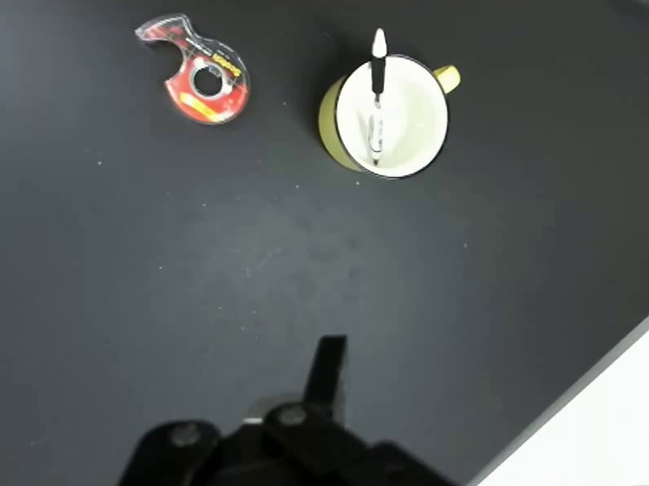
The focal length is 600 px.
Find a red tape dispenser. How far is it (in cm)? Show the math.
Position in the image: (211, 57)
Opposite edges: (164, 84), (229, 48)
Size in the image = √((229 − 164)² + (84 − 48)²) = 74 px
True size ≈ 5.9 cm
Distance from the camera = focal length × true size / size in the image = 600 × 5.9 / 74 = 47.8 cm
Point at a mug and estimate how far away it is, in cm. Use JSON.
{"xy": [414, 104], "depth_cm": 47.6}
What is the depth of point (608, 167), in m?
0.656
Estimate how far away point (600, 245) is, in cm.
67.3
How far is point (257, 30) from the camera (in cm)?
50.2
